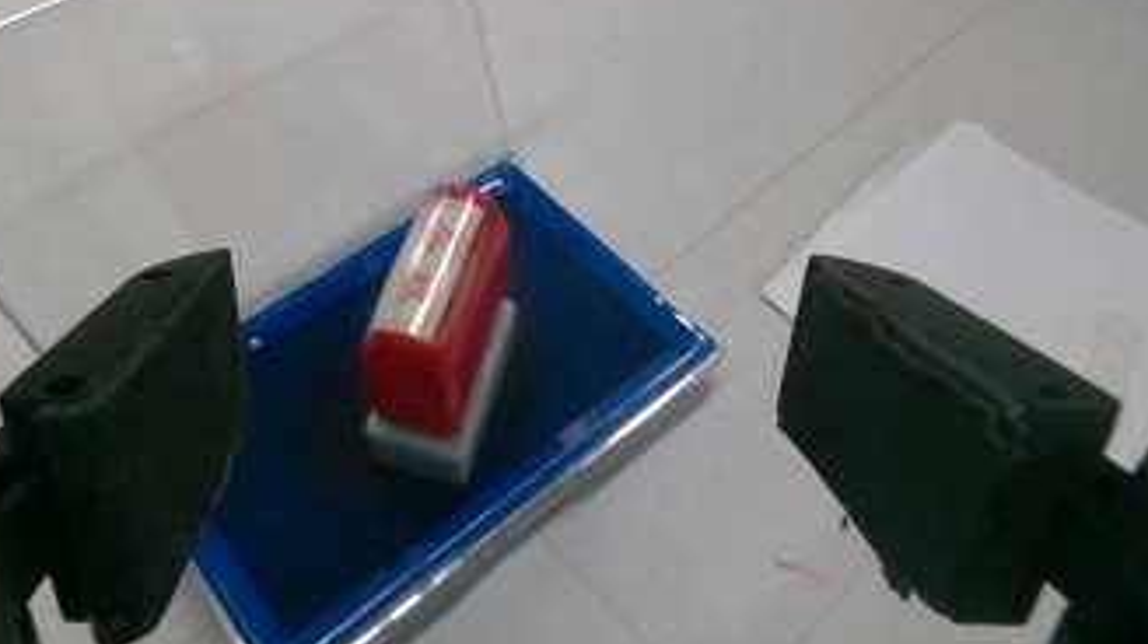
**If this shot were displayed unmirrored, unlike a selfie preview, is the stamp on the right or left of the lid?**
right

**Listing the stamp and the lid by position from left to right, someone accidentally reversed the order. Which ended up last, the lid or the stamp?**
the lid

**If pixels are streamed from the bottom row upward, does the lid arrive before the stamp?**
no

